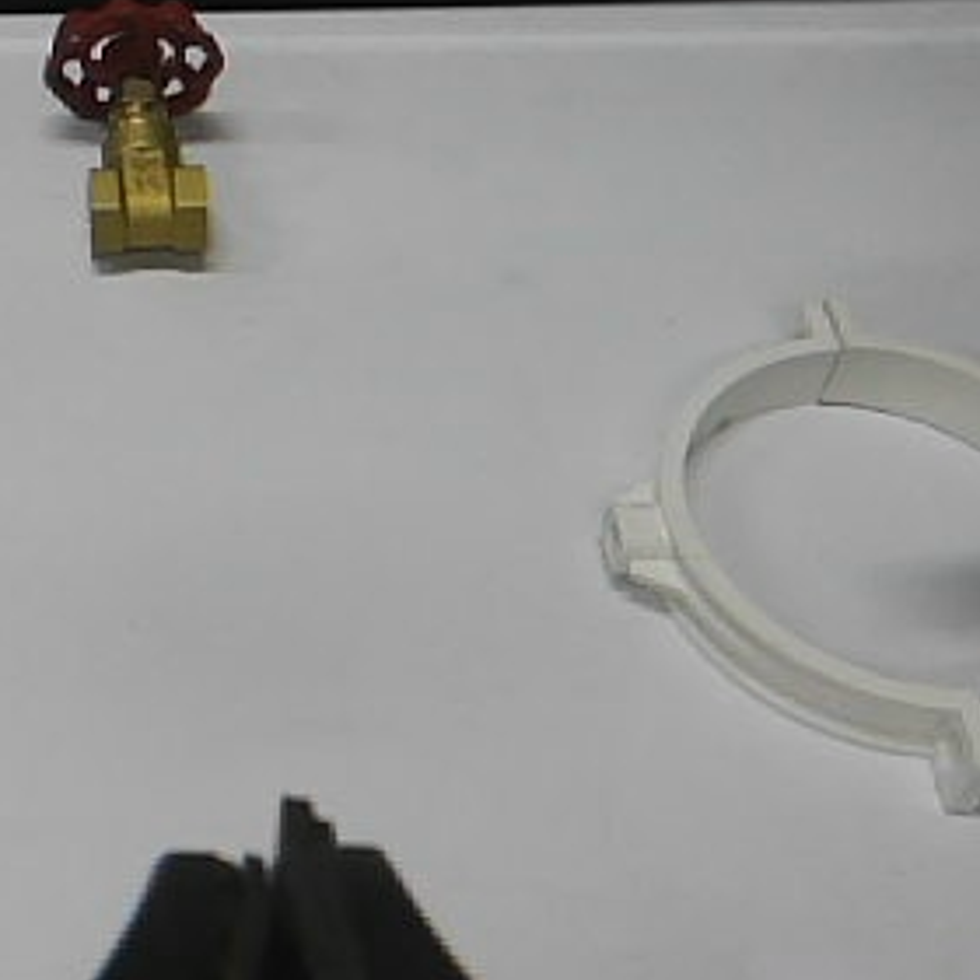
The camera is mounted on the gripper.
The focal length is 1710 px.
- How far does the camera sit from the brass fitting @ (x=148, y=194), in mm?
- 481 millimeters or so.
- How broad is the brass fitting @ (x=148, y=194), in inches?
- Around 1.1 inches across.
